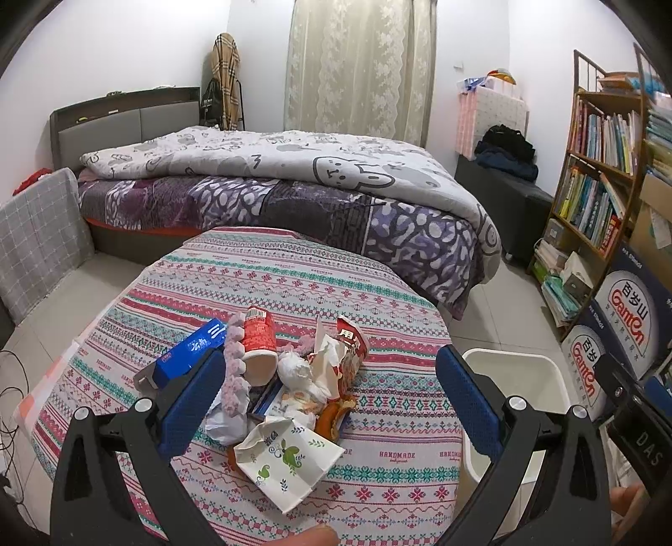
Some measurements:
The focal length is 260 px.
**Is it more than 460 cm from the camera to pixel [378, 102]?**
no

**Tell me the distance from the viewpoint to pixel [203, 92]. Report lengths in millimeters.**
about 1833 mm

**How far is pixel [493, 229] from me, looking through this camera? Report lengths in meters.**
about 0.559 m

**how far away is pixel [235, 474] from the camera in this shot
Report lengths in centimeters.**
about 19.7 cm

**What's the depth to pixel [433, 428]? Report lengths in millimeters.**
about 252 mm

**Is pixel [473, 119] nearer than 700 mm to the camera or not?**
no

